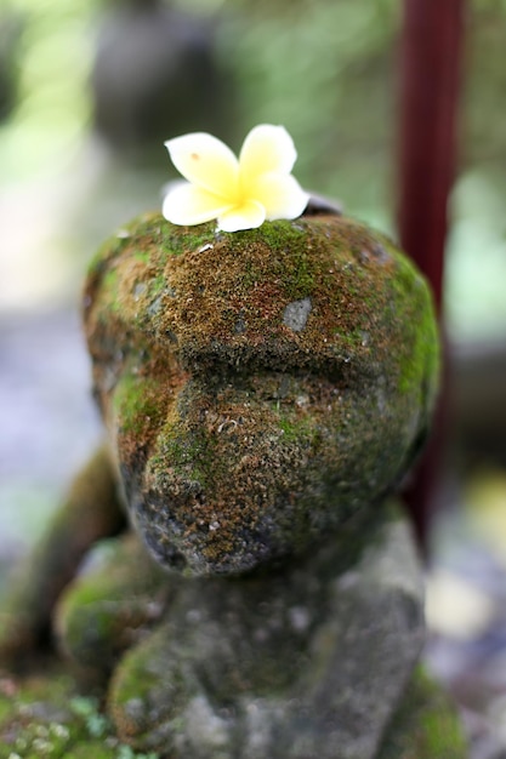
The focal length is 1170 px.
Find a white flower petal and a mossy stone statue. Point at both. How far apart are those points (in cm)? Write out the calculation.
White flower petal: pixel (205, 163), depth: about 60.2 cm
Mossy stone statue: pixel (257, 382), depth: about 59.2 cm
Offset in the image plane: about 11.6 cm
Depth offset = 60.2 - 59.2 = 1.0 cm
Straight-line distance = sqrt(offset in the image plane^2 + depth offset^2) = sqrt(11.6^2 + 1.0^2) = 11.6 cm
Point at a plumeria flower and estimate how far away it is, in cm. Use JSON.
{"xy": [234, 180], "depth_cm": 60.2}
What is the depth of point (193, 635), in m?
0.694
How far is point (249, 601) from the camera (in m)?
0.692
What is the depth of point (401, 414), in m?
0.625
